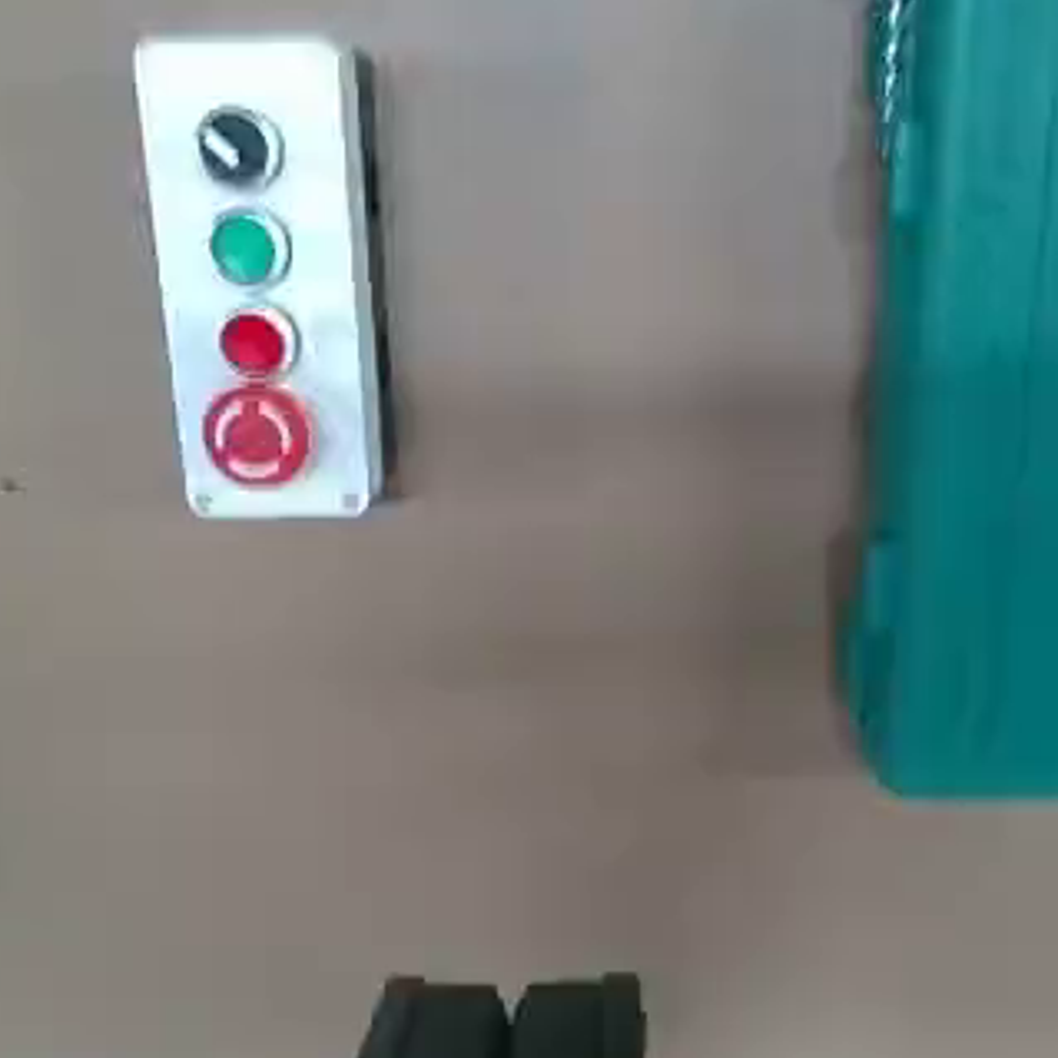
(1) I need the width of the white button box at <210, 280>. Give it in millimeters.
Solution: roughly 78 millimeters
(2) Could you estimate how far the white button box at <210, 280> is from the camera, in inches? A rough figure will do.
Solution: Roughly 18 inches.
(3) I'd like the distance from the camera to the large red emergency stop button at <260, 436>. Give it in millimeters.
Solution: It's roughly 475 millimeters from the lens.
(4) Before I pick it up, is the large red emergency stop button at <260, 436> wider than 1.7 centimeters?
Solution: yes
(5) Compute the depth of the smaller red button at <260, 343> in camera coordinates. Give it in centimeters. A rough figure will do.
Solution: Its depth is about 46 centimeters.
